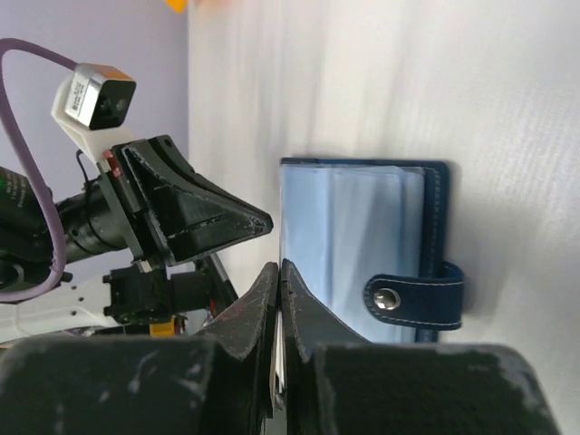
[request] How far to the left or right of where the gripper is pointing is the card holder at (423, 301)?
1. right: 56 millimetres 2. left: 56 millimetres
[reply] 1
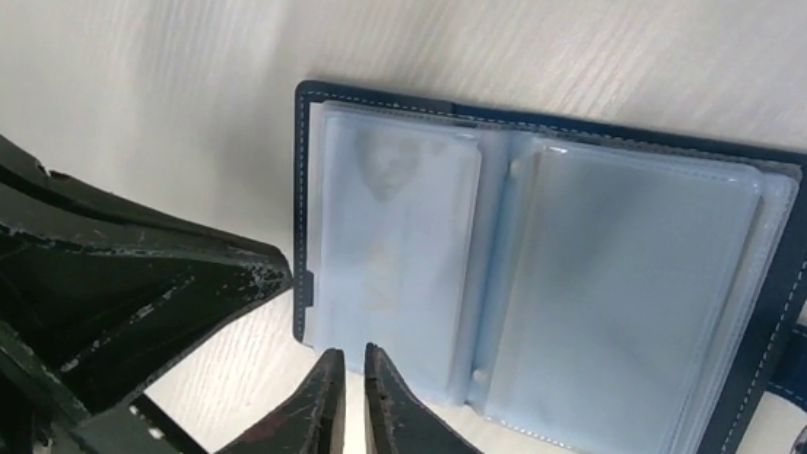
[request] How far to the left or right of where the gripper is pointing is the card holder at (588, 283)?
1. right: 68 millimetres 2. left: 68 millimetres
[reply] 1
